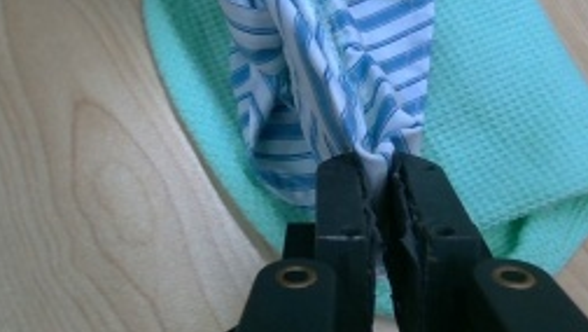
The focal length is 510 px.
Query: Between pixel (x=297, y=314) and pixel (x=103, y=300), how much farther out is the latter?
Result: roughly 0.068 meters
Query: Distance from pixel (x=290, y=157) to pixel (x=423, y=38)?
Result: roughly 0.055 meters
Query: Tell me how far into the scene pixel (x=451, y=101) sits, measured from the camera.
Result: roughly 0.151 meters
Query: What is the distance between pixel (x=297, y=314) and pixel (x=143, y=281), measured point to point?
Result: roughly 0.081 meters
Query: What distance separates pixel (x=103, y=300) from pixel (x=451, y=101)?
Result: roughly 0.111 meters
